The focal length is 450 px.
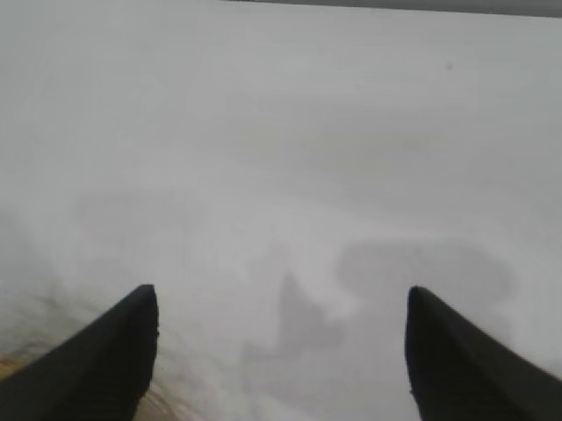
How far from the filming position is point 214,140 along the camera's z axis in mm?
342

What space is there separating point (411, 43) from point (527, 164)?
0.427 ft

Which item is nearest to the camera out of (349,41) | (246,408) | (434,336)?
(434,336)

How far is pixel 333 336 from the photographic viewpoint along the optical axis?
273mm

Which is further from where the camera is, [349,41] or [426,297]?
[349,41]

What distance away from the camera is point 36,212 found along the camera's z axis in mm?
368

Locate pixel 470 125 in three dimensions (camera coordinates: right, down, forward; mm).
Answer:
(120, -49, 293)

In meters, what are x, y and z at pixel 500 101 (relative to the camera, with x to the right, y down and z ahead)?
(0.141, -0.065, 0.296)

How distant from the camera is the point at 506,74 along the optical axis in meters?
0.31

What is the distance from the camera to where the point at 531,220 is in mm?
262

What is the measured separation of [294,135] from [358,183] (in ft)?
0.20

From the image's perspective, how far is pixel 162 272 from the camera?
318mm

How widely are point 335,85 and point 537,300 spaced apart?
193 mm

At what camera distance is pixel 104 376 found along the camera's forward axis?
0.09 meters

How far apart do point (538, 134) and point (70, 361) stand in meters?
0.28

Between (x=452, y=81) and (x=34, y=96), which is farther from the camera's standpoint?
(x=34, y=96)

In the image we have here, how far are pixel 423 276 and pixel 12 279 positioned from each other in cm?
30.3

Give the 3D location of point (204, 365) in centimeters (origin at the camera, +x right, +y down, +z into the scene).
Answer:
(-5.1, 10.5, 29.0)

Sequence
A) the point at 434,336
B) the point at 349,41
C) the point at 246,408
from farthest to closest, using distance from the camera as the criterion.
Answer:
the point at 349,41, the point at 246,408, the point at 434,336

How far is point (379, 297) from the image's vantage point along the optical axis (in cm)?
27.2

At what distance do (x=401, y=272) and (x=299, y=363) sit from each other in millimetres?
83

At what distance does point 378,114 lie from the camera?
31.4cm

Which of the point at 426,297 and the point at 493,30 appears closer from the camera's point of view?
the point at 426,297
